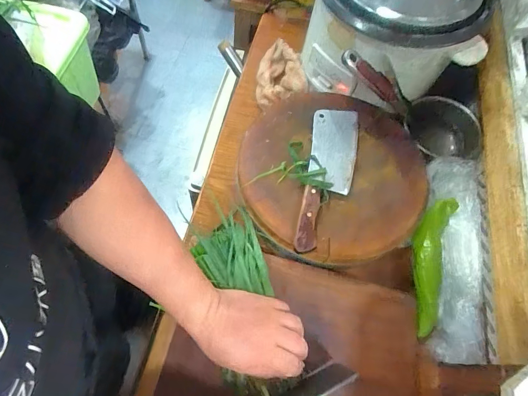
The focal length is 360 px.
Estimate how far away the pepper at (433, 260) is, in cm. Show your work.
Opposite edges: (445, 198), (419, 339)
True size ≈ 22.9 cm
Apparent size = √((445 - 419)² + (339 - 198)²) = 143 px
Depth = focal length × true size / apparent size = 360 × 22.9 / 143 = 57.7 cm
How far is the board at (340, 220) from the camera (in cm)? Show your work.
Opposite edges: (236, 178), (427, 178)
True size ≈ 31.8 cm
Apparent size = 427 - 236 = 191 px
Depth = focal length × true size / apparent size = 360 × 31.8 / 191 = 59.9 cm
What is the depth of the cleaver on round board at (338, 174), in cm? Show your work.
Opposite edges: (332, 109), (309, 251)
True size ≈ 22.9 cm
Apparent size = √((332 - 309)² + (251 - 109)²) = 144 px
Depth = focal length × true size / apparent size = 360 × 22.9 / 144 = 57.2 cm
